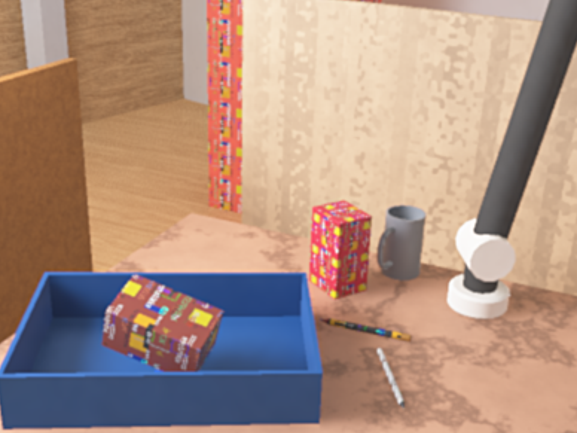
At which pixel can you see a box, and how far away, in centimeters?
(339, 249), 124.3 centimeters

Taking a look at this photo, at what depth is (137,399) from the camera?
3.155ft

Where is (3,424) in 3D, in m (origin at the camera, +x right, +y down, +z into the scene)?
(-0.338, 0.247, 0.965)

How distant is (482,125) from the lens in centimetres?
152.1

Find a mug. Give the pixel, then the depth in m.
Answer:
(402,243), 1.318 m

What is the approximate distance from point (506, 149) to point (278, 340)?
430 mm

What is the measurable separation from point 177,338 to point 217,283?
0.216 metres

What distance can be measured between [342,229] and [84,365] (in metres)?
0.425

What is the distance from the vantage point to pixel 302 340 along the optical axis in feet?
3.810

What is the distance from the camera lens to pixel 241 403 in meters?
0.973

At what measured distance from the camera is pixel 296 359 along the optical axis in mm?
1115

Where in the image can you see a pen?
(368, 329)

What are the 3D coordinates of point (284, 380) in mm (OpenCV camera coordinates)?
(-4, 196, 962)

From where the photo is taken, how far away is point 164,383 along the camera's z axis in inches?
37.57

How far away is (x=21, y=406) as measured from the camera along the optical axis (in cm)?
95.6

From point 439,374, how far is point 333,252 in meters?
0.263

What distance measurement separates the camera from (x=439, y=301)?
50.50 inches
